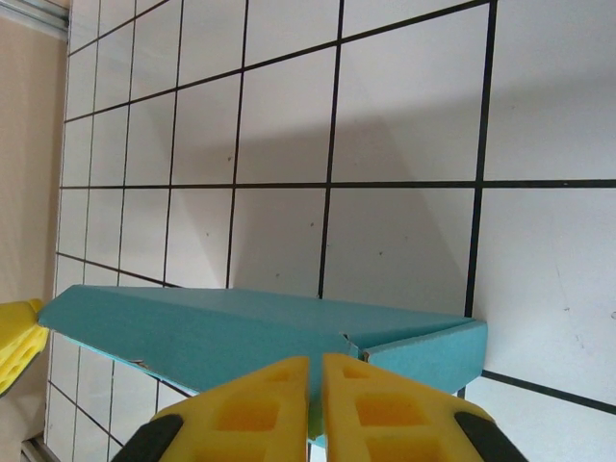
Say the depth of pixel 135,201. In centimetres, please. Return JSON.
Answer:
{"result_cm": 43}
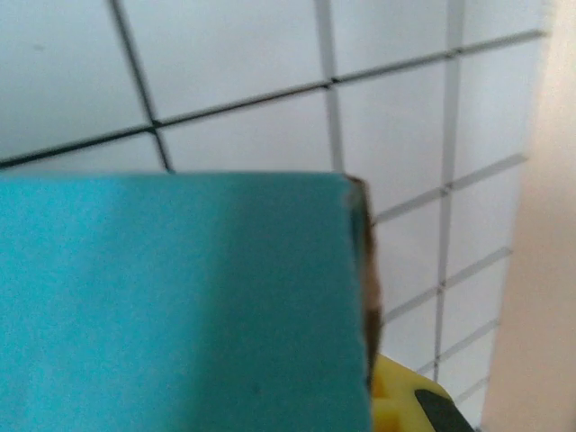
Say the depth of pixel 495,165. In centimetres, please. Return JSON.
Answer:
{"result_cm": 30}
